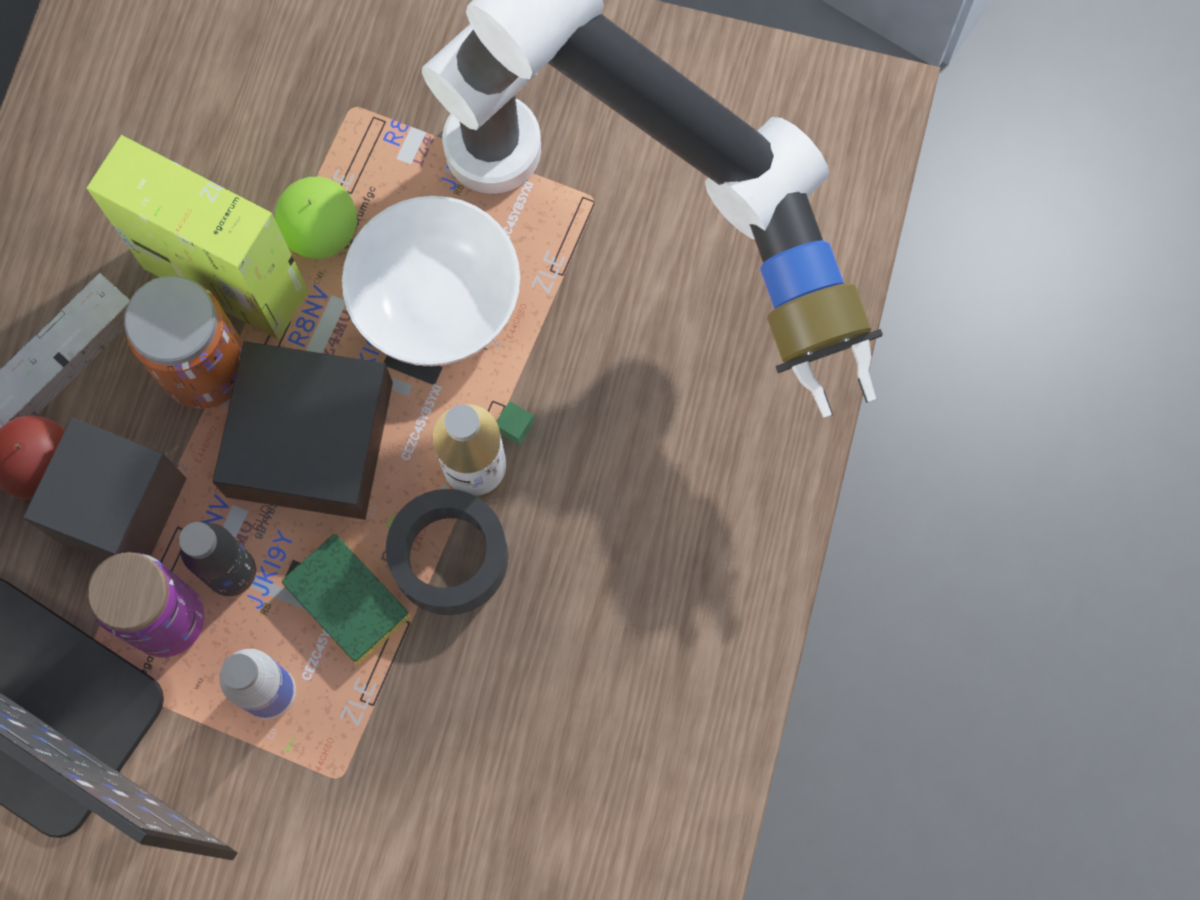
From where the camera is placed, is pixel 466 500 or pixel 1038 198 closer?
pixel 466 500

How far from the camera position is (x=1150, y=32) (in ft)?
8.496

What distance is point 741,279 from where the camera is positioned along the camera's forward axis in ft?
5.986

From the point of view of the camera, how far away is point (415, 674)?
68.03 inches

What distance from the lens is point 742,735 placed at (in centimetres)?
171.3

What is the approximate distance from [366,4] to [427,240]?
27.3cm

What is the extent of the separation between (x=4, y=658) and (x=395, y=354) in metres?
0.462

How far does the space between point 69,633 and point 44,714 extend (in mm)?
78

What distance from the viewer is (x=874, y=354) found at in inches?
97.36

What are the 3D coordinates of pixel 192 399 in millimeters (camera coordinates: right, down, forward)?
(-388, -48, 1757)

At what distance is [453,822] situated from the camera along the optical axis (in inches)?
66.69

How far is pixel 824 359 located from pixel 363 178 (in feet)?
1.625

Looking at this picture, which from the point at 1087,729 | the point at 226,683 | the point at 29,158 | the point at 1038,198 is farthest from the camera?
the point at 1038,198

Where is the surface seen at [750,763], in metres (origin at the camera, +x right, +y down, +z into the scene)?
(0.139, 0.290, 1.706)

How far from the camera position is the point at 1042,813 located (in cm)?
232.1

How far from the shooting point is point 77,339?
177.3 cm

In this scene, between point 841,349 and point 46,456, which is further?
point 46,456
